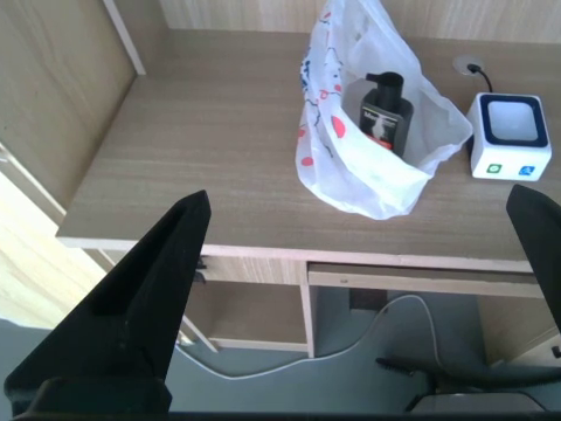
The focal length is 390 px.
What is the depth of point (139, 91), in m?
0.621
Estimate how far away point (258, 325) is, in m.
0.991
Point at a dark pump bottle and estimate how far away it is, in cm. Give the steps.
Location: (385, 107)
Edge pixels: (361, 108), (410, 117)
Span in pixels = sqrt((410 - 361)^2 + (117 - 108)^2) = 50 px
Actual span: about 5.9 cm
Distance from the camera = focal length * actual span / span in pixels = 390 * 5.9 / 50 = 46.0 cm
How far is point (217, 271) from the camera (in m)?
0.553
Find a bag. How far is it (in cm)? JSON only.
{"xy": [359, 177], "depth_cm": 45.7}
